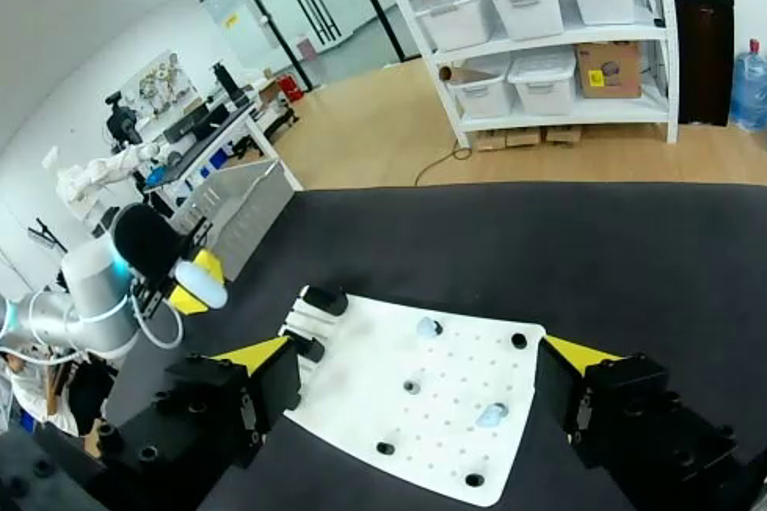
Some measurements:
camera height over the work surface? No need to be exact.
Around 27 cm

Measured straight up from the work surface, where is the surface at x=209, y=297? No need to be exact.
Around 14 cm

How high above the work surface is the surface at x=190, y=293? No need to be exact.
Around 15 cm

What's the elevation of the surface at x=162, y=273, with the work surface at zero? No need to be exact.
Around 16 cm

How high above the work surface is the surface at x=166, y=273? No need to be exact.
Around 16 cm

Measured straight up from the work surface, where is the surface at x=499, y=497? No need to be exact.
Around 0 cm

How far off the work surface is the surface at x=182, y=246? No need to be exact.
Around 16 cm

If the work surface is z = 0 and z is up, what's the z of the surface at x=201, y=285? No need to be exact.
Around 16 cm

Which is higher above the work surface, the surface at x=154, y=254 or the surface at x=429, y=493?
The surface at x=154, y=254

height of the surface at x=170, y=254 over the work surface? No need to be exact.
Around 16 cm

